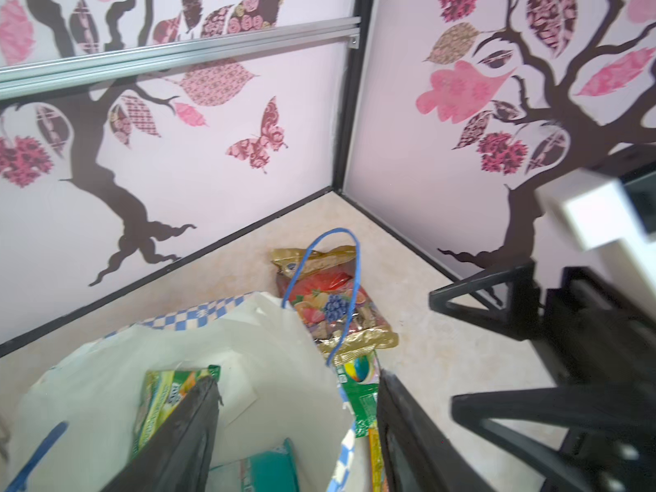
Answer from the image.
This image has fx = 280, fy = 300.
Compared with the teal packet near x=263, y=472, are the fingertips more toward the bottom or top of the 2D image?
Top.
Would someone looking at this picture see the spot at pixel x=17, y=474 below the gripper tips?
Yes.
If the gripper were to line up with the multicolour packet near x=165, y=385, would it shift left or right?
Left.
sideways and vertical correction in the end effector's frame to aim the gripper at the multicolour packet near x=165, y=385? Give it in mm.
Left 183 mm; down 268 mm.
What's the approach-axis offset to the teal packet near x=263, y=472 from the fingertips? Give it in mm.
147 mm.
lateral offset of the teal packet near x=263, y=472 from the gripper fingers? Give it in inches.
Left 1.7 in.
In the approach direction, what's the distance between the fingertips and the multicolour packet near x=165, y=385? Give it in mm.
198 mm.
